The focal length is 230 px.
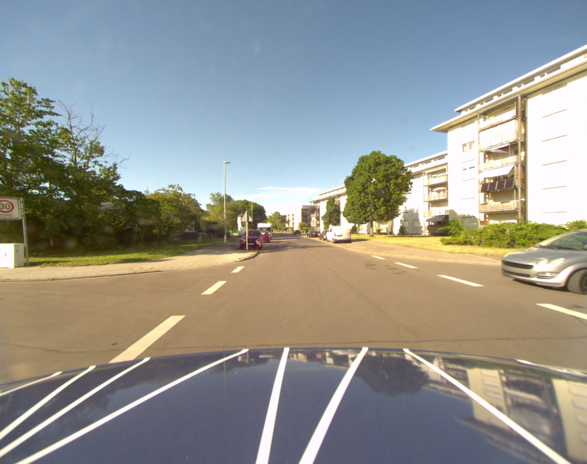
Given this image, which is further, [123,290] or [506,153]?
[506,153]

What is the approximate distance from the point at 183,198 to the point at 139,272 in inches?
625

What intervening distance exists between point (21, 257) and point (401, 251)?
61.4 ft

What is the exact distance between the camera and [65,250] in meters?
15.8

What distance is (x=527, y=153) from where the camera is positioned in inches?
1135

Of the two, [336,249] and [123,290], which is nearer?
[123,290]

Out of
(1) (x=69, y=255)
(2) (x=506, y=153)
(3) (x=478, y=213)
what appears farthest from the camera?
(3) (x=478, y=213)

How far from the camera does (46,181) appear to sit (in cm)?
1272

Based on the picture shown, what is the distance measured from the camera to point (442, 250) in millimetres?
13430

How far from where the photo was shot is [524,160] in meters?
29.2

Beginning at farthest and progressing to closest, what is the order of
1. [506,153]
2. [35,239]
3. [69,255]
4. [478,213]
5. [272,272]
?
[478,213]
[506,153]
[35,239]
[69,255]
[272,272]

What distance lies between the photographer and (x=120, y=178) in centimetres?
1996

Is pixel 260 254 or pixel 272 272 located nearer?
pixel 272 272

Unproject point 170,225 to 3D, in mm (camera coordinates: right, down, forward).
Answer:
(-13123, -691, 24307)

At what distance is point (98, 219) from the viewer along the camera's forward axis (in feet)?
57.0

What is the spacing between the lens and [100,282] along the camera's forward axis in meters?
7.74

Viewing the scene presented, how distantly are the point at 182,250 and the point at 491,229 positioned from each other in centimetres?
2066

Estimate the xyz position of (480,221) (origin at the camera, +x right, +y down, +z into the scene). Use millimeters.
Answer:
(25366, -1495, 32354)

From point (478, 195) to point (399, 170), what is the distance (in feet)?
45.7

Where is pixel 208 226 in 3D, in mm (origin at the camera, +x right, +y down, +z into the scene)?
(-14085, -974, 37948)

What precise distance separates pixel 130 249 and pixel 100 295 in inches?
585

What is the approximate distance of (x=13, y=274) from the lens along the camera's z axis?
8879mm

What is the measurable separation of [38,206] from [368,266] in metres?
17.9
